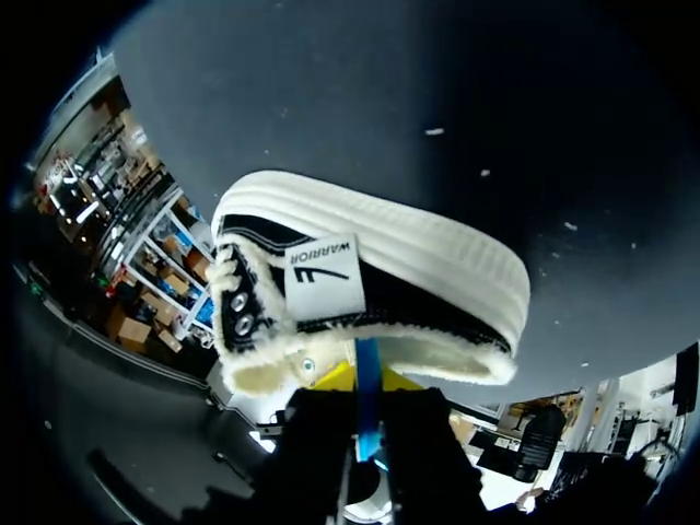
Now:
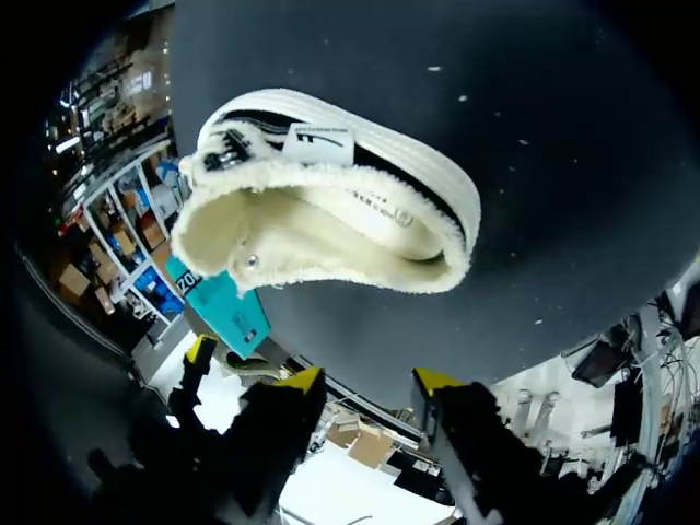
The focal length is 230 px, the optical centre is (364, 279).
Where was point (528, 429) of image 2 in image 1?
[601, 393]
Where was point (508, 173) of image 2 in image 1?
[550, 250]
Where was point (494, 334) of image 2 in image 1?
[545, 365]
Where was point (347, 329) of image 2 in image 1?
hidden
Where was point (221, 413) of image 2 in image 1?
hidden
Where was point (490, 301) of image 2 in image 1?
[538, 346]
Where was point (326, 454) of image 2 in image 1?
hidden
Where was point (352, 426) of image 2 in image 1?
hidden
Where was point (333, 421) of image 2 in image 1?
hidden
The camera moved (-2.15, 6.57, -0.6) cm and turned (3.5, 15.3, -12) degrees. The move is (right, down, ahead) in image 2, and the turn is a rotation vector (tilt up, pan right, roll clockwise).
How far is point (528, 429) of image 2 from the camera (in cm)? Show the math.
In image 1: (601, 393)
Lens distortion: too large to triangulate
Depth ≈ 138.7 cm
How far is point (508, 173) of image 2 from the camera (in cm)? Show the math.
In image 1: (550, 250)
Lens distortion: too large to triangulate
Depth ≈ 9.8 cm
